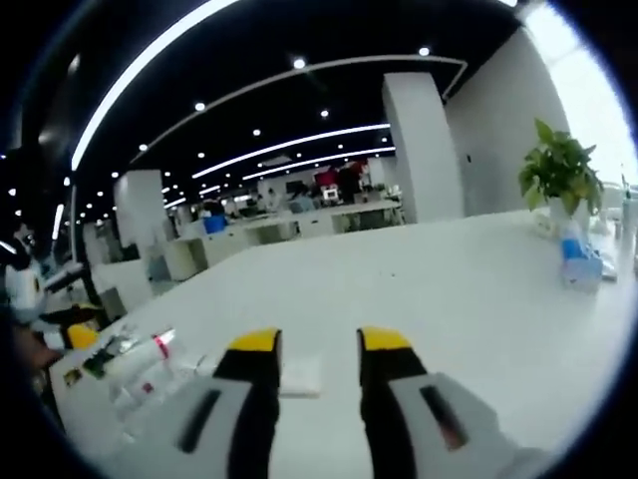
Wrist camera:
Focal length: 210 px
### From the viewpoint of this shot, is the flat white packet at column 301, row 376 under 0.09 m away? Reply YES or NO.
NO

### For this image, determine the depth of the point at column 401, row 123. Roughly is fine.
about 2.0 m

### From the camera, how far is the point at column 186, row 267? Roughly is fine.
about 3.0 m

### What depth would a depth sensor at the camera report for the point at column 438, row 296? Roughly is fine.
about 0.3 m

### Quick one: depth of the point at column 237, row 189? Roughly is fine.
about 4.8 m

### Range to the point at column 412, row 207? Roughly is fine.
about 2.3 m

